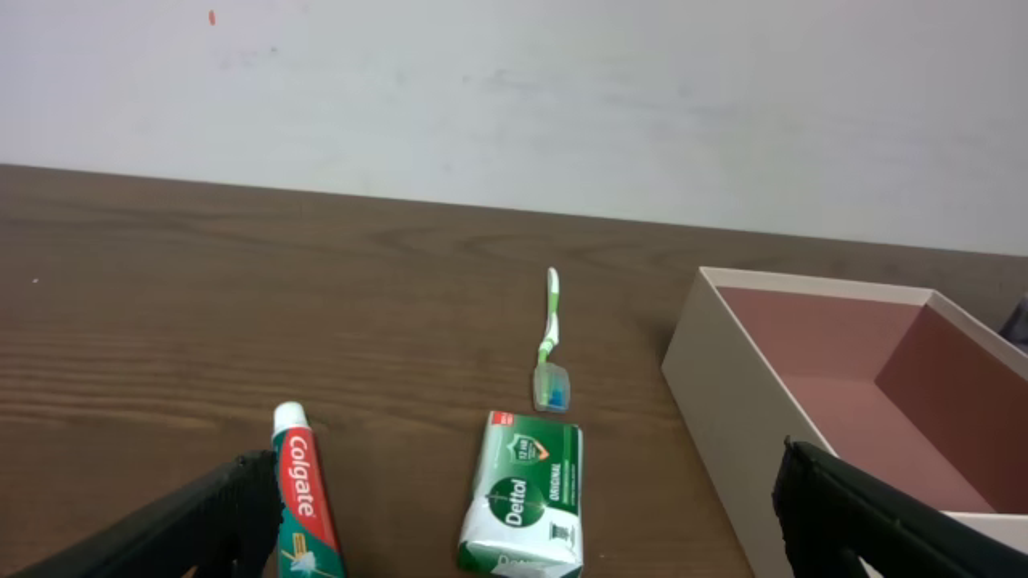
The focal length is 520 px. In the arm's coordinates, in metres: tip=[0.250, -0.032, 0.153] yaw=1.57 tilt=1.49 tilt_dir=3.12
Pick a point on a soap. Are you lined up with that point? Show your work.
Soap: pixel (526, 493)
Going straight down, the gripper lands: below the image
Offset right in the image ≈ 0.028 m
Offset up in the image ≈ 0.104 m
Image right, in the arm's axes = (cos(yaw), sin(yaw)) = (cos(1.57), sin(1.57)) = (0.001, 1.000)
Image up, in the arm's axes = (-sin(yaw), cos(yaw)) = (-1.000, 0.001)
Move = offset right × image right + offset up × image up = 0.028 × (0.001, 1.000) + 0.104 × (-1.000, 0.001) = (-0.104, 0.028) m
Goal = tip + move = (0.250, -0.032) + (-0.104, 0.028) = (0.146, -0.004) m
Length of the move = √((-0.104)² + 0.028²) = 0.108 m
Lined up (within 0.02 m)? 0.108 ≥ 0.02, so no
